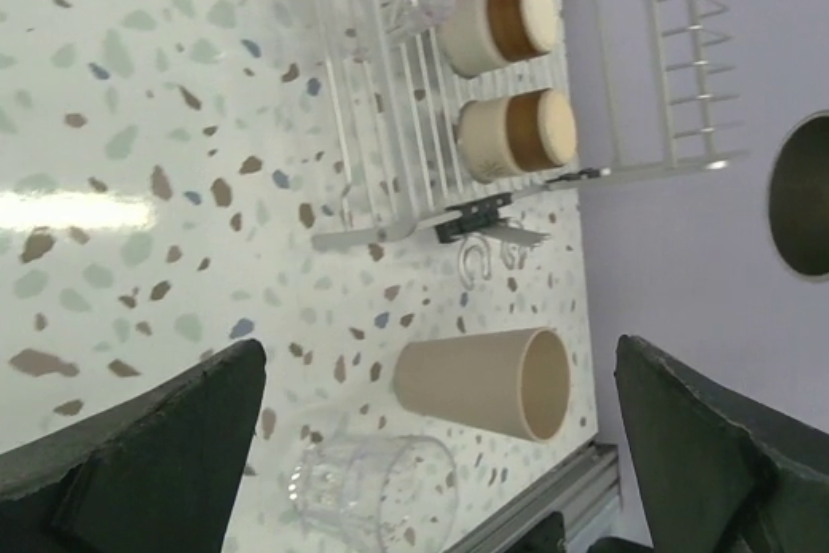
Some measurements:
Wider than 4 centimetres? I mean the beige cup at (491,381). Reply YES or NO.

YES

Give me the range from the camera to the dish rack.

40.6 centimetres

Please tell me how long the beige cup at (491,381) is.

14.5 centimetres

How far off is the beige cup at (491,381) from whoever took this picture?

45.8 centimetres

